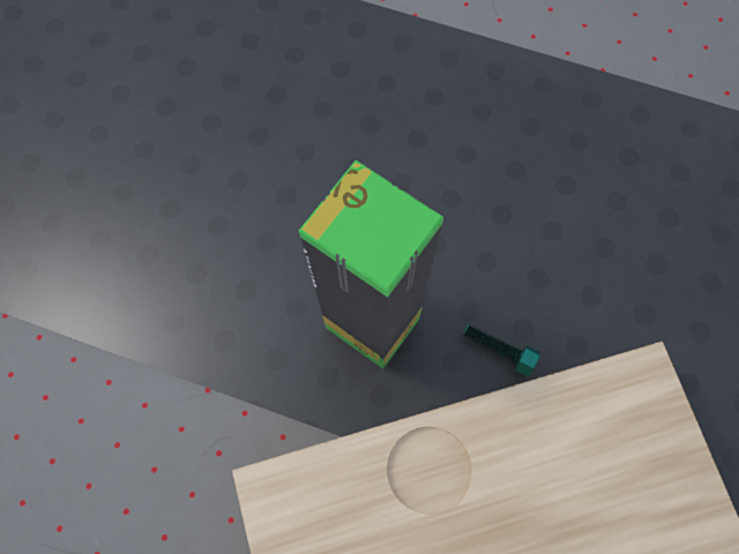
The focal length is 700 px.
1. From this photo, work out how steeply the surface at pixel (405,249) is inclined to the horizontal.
0°
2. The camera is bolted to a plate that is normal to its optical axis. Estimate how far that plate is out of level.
18°
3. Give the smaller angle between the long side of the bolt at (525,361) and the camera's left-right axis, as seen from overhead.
28°
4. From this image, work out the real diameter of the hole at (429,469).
1.4 in
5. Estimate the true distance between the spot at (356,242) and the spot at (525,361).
5.9 in
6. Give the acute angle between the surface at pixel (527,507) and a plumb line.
90°
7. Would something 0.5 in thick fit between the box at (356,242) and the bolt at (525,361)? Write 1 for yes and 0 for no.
1
